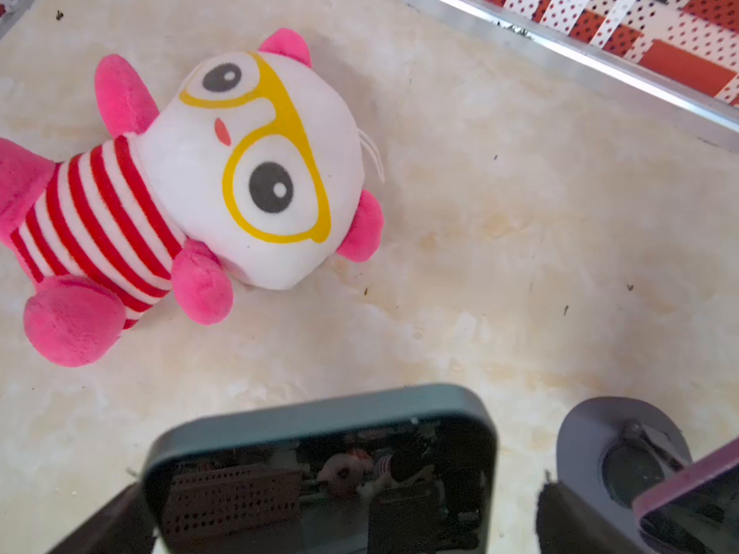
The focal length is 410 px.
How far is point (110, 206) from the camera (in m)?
0.190
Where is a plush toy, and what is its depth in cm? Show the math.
Location: (223, 183)
Opposite edges: (14, 251), (349, 111)
Span in the image = √((349 − 14)² + (251 − 111)²) = 363 px
Real span ≈ 17.8 cm
Depth = focal length × real span ÷ span in the image = 410 × 17.8 ÷ 363 = 20.1 cm
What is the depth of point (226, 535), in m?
0.084
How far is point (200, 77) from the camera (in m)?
0.203
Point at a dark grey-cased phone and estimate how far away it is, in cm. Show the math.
Location: (319, 508)
Opposite edges: (151, 513), (488, 513)
Span in the image = 488 − 151 = 337 px
Real span ≈ 6.8 cm
Depth = focal length × real span ÷ span in the image = 410 × 6.8 ÷ 337 = 8.3 cm
